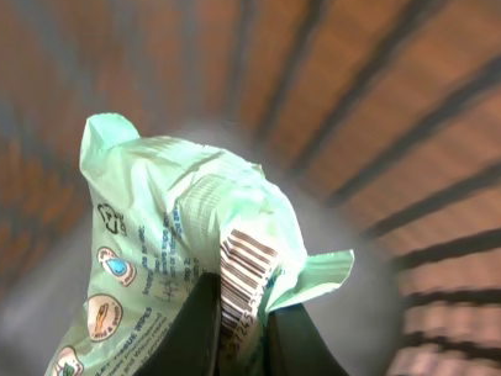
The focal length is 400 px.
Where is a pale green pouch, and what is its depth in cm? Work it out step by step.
Location: (193, 216)
Edge pixels: (92, 245), (341, 283)
Span in pixels = √((341 − 92)² + (283 − 245)²) = 252 px
Actual span ≈ 5.6 cm
Depth = focal length × actual span / span in pixels = 400 × 5.6 / 252 = 8.9 cm
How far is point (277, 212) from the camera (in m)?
0.085
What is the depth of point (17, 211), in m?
0.244
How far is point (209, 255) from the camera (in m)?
0.083
